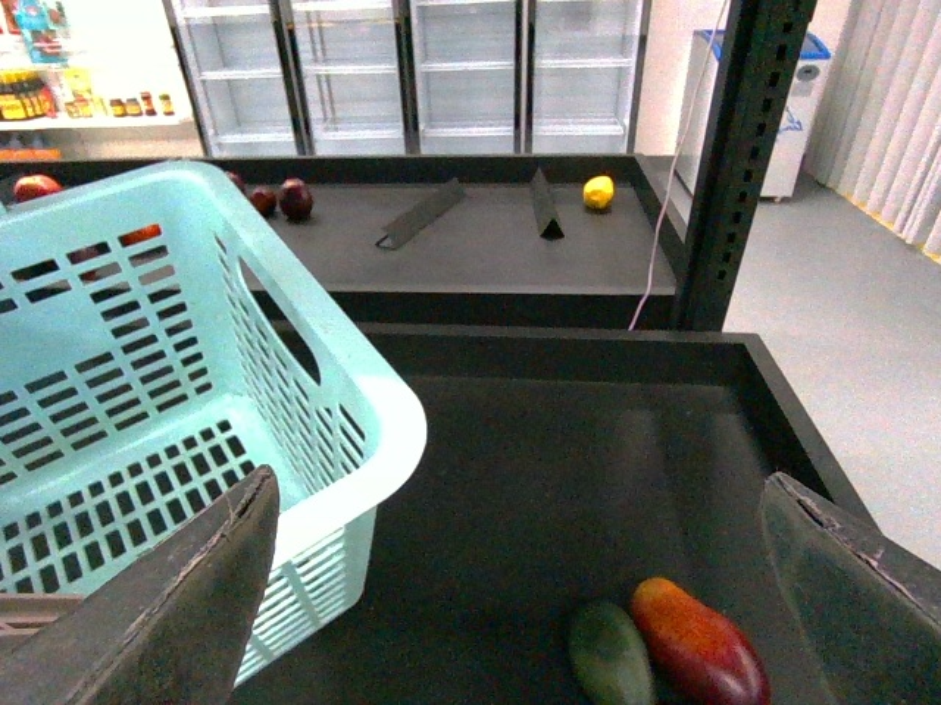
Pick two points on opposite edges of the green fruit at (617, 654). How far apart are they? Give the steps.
True span ≈ 5.7 cm
Edge pixels: (572, 666), (645, 648)
Span in the image = √((645 − 572)² + (666 − 648)²) = 75 px
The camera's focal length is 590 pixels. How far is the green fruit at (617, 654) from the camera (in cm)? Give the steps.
Distance from the camera = focal length × true span / span in the image = 590 × 5.7 / 75 = 44.8 cm
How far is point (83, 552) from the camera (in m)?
0.390
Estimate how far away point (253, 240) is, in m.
0.315
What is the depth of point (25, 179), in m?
1.315
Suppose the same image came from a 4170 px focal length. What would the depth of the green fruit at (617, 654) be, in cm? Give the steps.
Distance from the camera = focal length × true span / span in the image = 4170 × 5.7 / 75 = 316.9 cm
